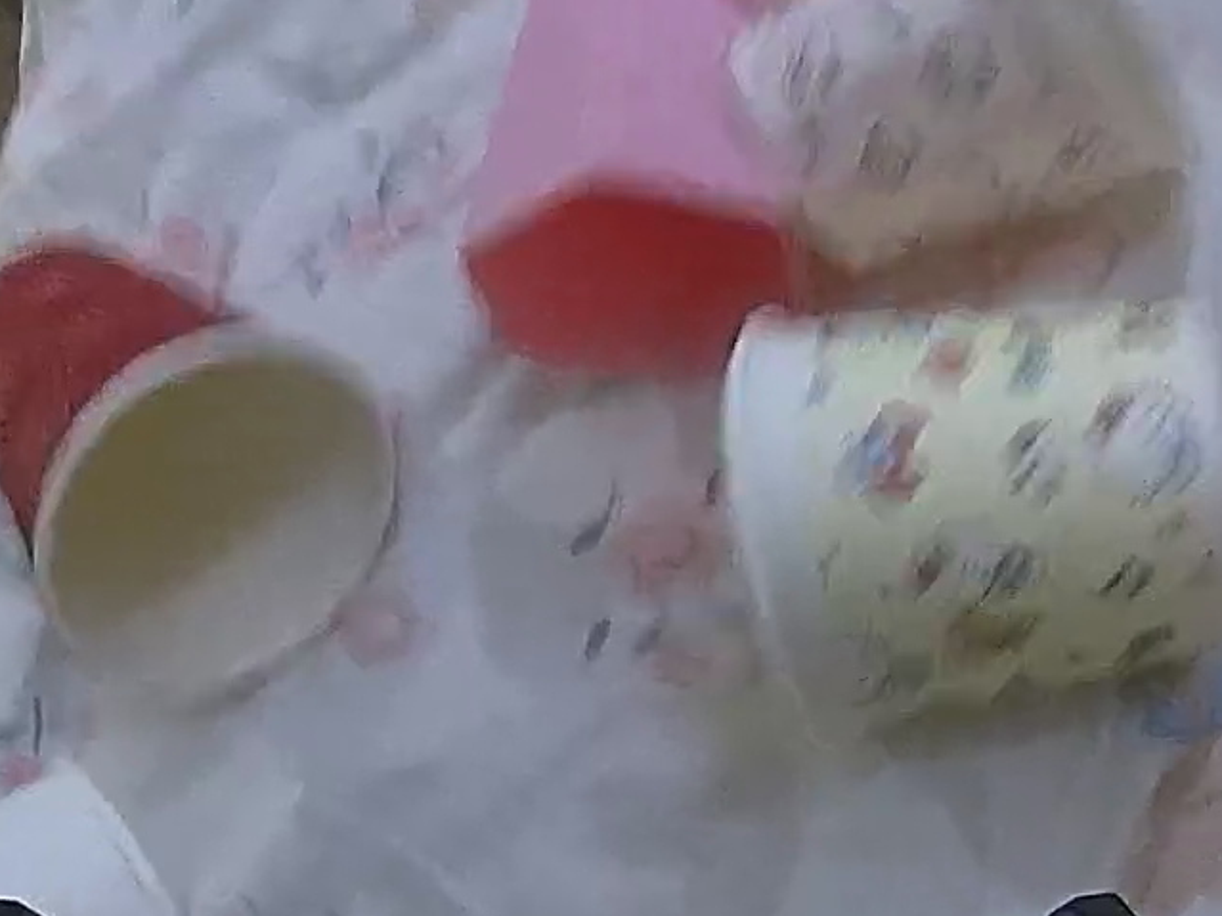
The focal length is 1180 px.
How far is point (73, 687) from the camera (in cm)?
31.0
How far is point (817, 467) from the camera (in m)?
0.158
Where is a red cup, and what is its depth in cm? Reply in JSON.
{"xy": [194, 471], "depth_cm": 24.7}
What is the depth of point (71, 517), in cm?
22.0
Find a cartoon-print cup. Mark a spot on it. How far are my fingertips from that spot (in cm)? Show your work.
Where the fingertips would meet: pixel (556, 901), depth: about 12.9 cm
Cartoon-print cup: pixel (970, 505), depth: about 15.0 cm
Ahead = object depth - fingertip depth = 15.0 - 12.9 = 2.1 cm
Right of the fingertips: about 5.5 cm
Down from the fingertips: about -4.6 cm
Straight-line distance = sqrt(ahead^2 + right^2 + down^2) = sqrt(2.1^2 + 5.5^2 + (-4.6)^2) = 7.5 cm
